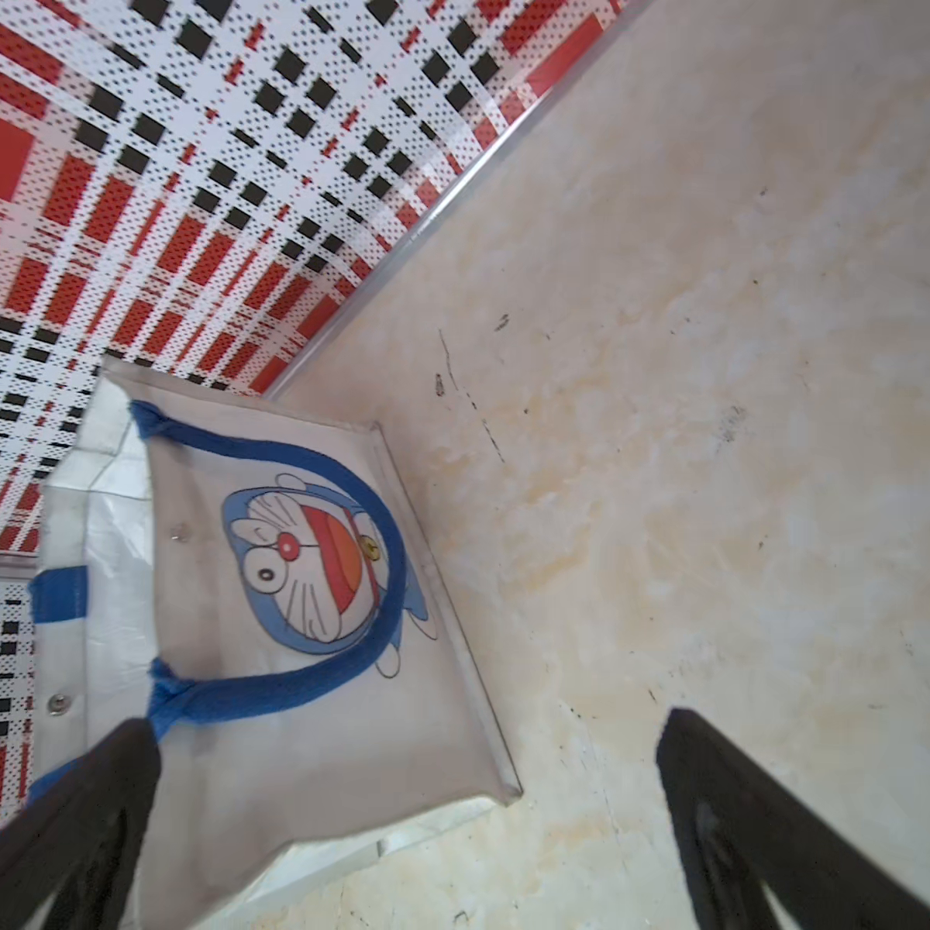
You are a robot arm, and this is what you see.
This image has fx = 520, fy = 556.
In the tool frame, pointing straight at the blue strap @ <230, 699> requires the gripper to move down.
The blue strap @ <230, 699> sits 162 mm from the gripper's fingertips.
